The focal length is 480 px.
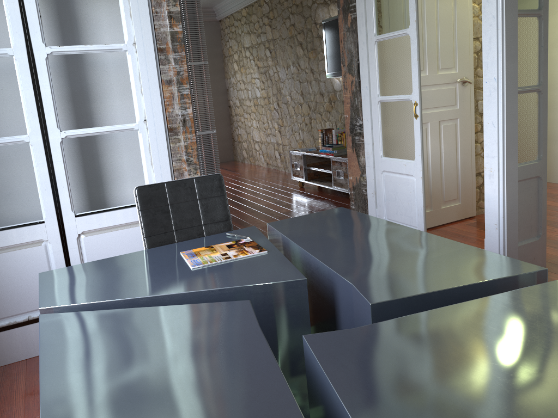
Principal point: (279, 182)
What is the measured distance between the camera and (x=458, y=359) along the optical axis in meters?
1.07

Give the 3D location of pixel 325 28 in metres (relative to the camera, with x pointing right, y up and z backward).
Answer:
(0.57, 1.90, -5.94)

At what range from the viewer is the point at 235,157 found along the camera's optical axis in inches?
389

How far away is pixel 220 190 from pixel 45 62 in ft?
3.67

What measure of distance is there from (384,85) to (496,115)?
0.99 m

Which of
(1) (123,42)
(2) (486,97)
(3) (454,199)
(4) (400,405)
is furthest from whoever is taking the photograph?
(3) (454,199)

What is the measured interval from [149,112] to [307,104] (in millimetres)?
4446

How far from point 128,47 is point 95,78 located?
41 centimetres

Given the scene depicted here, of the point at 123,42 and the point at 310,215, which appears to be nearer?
the point at 310,215

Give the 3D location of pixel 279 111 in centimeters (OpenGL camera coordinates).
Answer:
(0, 113, -779)

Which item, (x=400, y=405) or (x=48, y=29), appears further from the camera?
(x=48, y=29)

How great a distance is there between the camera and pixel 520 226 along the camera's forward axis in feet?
9.74

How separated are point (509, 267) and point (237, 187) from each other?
5570 mm

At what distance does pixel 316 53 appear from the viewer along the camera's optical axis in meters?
6.52

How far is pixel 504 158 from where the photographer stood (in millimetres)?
2677

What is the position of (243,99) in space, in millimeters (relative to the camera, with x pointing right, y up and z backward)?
(-672, 1548, -9078)

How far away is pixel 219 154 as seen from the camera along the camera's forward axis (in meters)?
9.84

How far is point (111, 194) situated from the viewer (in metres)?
3.02

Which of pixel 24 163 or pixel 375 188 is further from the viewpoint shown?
pixel 375 188

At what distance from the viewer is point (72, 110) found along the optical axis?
2862 mm

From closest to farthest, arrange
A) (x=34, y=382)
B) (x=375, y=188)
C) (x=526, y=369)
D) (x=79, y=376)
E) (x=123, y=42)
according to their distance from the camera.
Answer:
(x=526, y=369)
(x=79, y=376)
(x=34, y=382)
(x=123, y=42)
(x=375, y=188)

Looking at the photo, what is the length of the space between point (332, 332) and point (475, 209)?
11.8ft

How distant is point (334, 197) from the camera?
5752 mm
